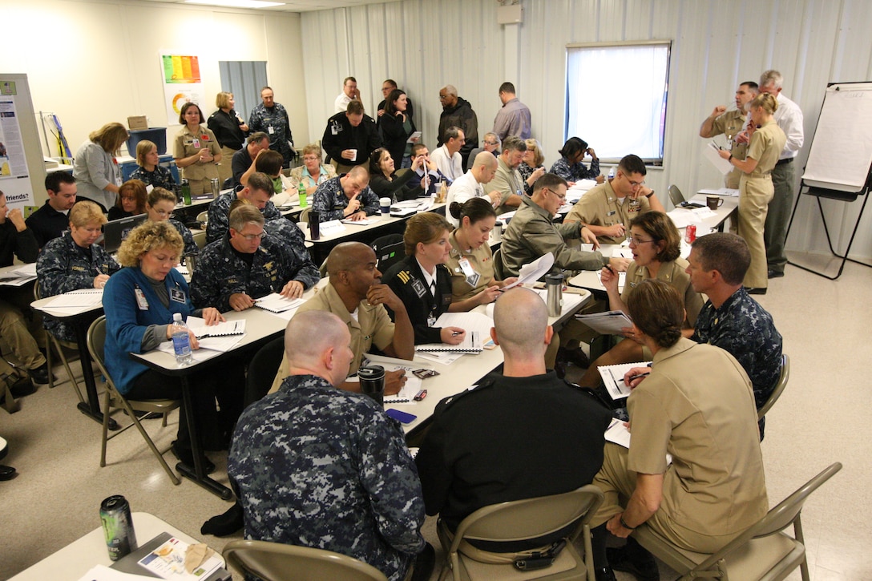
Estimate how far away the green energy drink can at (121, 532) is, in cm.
175.9
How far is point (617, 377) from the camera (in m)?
2.895
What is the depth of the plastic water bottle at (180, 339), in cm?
302.9
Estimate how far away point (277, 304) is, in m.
3.738
